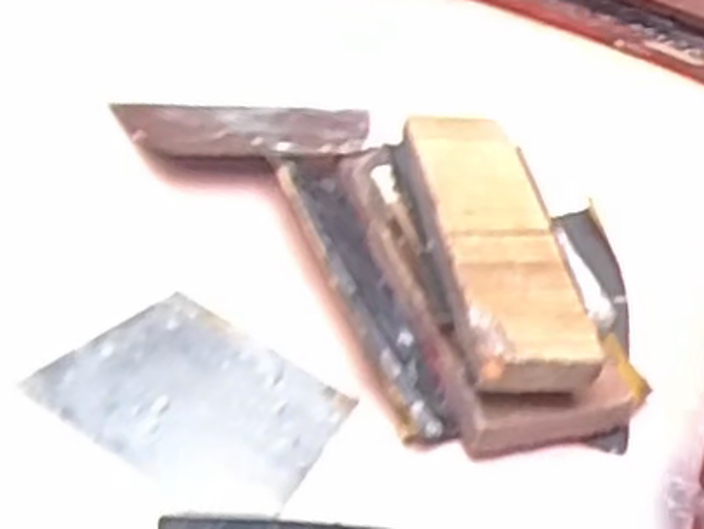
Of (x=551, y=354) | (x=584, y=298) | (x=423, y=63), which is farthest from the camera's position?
(x=423, y=63)

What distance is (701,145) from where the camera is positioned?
2.686 ft

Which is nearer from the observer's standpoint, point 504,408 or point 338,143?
point 504,408

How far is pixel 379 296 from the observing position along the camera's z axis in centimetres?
51.3

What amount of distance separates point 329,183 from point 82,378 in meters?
0.163

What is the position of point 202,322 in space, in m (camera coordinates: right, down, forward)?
(-0.065, 0.026, 0.501)

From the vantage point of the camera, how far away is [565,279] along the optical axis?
0.464 m

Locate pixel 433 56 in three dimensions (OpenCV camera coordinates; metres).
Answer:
(0.062, -0.158, 0.865)

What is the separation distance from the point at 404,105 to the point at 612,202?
0.583ft

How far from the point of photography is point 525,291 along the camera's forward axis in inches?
17.77

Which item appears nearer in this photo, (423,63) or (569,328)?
(569,328)

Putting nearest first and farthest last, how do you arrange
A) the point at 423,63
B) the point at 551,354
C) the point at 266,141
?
the point at 551,354 < the point at 266,141 < the point at 423,63

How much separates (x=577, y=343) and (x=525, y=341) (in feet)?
0.072

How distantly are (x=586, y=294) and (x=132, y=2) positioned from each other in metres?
0.559

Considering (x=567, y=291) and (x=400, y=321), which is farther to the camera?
(x=400, y=321)

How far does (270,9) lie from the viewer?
0.890 metres

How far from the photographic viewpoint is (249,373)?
486 millimetres

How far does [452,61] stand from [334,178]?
32.2cm

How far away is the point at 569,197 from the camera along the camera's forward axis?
863 millimetres

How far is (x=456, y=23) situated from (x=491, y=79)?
52mm

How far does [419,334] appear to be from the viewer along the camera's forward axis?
49.3 cm

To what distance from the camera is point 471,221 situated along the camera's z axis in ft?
1.583

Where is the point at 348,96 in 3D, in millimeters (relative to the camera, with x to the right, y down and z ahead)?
(-2, -132, 899)
